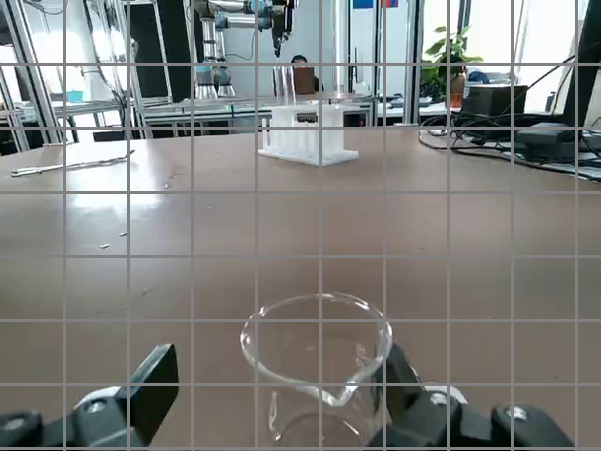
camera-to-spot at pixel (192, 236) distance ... 0.364 m
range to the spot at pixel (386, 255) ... 0.306 m
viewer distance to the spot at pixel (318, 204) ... 0.443 m
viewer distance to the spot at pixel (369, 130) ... 1.127 m
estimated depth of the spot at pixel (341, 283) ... 0.266 m
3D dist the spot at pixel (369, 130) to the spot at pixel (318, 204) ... 0.761 m
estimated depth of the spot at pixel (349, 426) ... 0.151 m
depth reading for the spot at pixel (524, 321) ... 0.213 m
